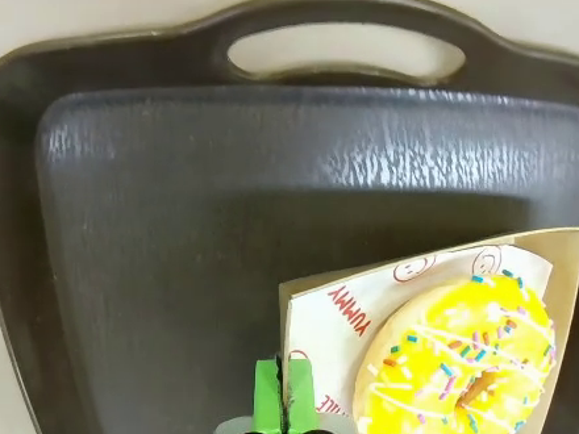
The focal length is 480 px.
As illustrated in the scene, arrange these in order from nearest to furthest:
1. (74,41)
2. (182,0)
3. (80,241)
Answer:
1. (74,41)
2. (182,0)
3. (80,241)

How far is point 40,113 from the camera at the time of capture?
17.4 centimetres

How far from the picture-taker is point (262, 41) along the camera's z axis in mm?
170

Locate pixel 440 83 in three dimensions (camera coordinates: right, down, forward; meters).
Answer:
(0.058, -0.052, 0.174)

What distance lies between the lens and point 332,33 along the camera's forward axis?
0.17 m

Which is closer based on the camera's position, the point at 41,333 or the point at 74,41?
the point at 74,41

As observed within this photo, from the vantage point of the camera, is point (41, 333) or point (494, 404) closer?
point (494, 404)

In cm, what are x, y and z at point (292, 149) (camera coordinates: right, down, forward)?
(0.1, -2.6, 18.4)

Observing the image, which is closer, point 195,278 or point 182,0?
point 182,0

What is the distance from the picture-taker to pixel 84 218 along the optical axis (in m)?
0.19

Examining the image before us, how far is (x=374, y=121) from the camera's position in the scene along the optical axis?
0.596ft

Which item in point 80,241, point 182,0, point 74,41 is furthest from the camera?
point 80,241

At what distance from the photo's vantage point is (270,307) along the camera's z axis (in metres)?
0.20

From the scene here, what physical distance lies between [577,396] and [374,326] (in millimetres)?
148

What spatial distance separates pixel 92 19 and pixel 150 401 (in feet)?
0.59

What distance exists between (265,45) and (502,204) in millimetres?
119

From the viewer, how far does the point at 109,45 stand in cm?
14.9

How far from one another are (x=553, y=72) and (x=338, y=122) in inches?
3.48

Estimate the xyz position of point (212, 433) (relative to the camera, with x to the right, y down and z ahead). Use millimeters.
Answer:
(-40, 111, 227)

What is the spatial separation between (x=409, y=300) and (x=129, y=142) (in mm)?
122

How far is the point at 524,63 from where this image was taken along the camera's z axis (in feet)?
0.52

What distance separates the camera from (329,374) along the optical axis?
6.24 inches

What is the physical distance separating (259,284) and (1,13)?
163 millimetres
